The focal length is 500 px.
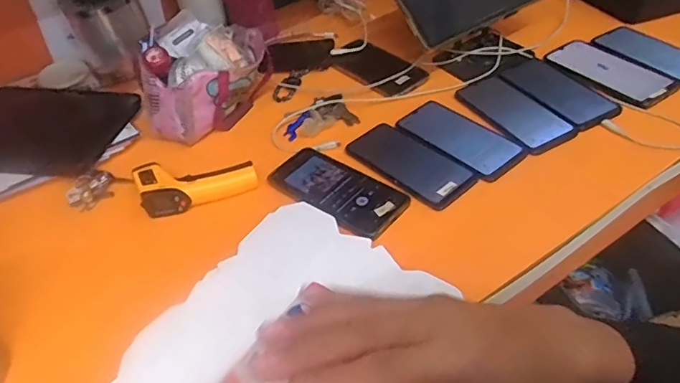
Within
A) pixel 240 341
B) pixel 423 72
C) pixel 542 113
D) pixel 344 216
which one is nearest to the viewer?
pixel 240 341

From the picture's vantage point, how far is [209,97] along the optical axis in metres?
0.673

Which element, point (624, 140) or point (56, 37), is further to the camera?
point (56, 37)

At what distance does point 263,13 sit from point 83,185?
0.446m

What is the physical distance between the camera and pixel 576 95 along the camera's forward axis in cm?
68.4

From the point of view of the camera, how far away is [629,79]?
70.4cm

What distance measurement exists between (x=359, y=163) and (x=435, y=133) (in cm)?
11.2

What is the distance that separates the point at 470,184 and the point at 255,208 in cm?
25.7

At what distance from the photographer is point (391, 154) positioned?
625 mm

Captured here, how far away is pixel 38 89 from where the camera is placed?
0.816 metres

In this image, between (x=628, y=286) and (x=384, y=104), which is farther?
(x=628, y=286)

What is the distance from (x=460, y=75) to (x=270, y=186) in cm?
37.8

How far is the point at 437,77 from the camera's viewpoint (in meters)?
0.750

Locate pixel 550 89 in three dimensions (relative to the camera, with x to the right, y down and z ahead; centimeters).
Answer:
(29.0, -14.1, 69.0)

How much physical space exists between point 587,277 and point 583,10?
1.907 ft

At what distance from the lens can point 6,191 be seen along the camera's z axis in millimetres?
640

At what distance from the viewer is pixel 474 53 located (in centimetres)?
77.9

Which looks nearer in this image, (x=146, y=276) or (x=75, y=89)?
(x=146, y=276)

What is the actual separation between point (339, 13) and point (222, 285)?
0.611m

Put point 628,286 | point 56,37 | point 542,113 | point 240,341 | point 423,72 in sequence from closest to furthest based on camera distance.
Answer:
point 240,341, point 542,113, point 423,72, point 56,37, point 628,286

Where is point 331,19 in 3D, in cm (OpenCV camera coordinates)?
(-1.7, -32.2, 93.5)

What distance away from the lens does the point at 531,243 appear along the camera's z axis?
58.9 cm

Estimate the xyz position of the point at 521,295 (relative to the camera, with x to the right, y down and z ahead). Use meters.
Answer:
(0.190, 0.110, 0.525)
